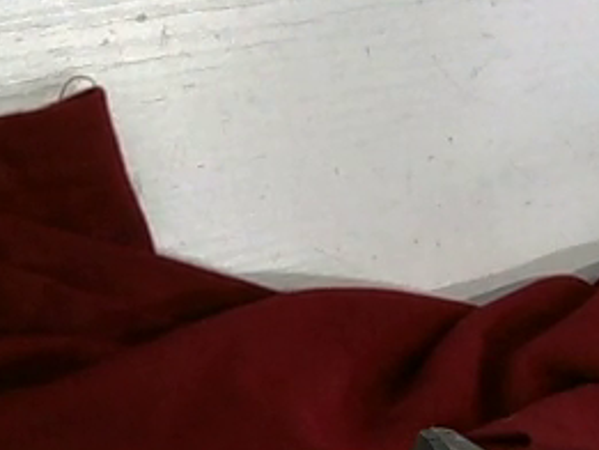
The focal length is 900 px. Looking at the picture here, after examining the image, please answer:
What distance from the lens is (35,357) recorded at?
205mm

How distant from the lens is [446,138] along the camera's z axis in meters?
0.27

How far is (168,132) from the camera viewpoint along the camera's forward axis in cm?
22.7

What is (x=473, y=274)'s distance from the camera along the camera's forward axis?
0.28 m

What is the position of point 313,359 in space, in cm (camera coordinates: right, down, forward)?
(0.3, 3.5, 23.5)

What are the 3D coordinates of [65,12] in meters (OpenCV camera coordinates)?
(-0.054, -0.049, 0.212)

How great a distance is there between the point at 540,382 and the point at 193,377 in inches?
4.25

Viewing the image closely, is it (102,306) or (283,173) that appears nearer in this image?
(102,306)

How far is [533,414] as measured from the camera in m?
0.26

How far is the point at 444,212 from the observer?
27.3 cm

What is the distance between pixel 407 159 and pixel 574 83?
0.213ft

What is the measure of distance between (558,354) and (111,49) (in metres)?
0.15

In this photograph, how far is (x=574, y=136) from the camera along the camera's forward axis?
0.29 m

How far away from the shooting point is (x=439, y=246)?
27.3 cm

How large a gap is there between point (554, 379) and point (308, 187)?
3.66 inches

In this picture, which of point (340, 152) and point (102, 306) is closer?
point (102, 306)

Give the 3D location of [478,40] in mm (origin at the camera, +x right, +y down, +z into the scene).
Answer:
(50, -52, 273)

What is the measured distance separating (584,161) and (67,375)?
7.01 inches

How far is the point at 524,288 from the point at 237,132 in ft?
0.34

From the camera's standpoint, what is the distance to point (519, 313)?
0.902 ft
